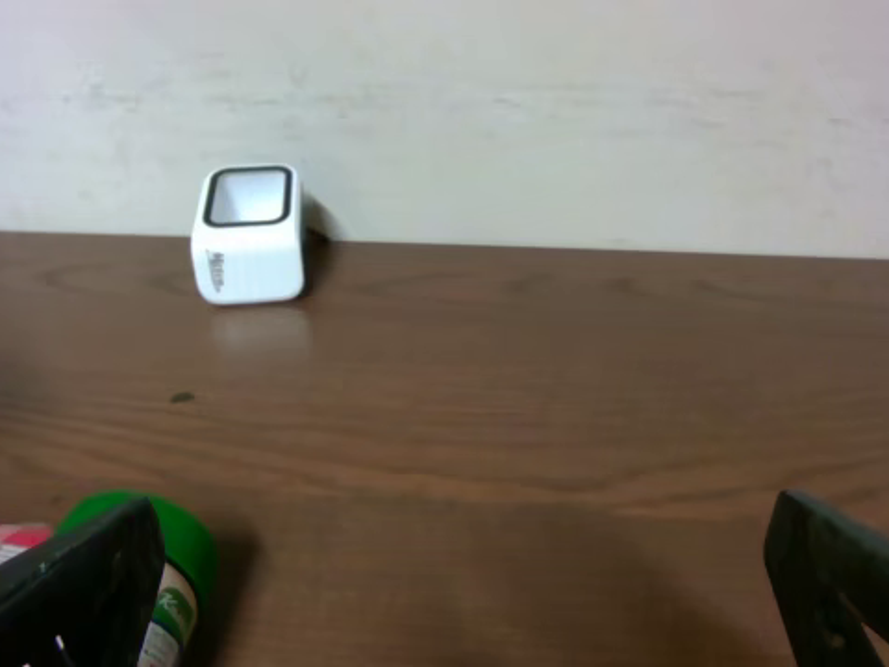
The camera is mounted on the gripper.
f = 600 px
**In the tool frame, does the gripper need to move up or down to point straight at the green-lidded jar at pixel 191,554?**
down

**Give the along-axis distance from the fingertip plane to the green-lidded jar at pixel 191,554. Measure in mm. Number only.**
112

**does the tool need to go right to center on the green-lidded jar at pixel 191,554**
no

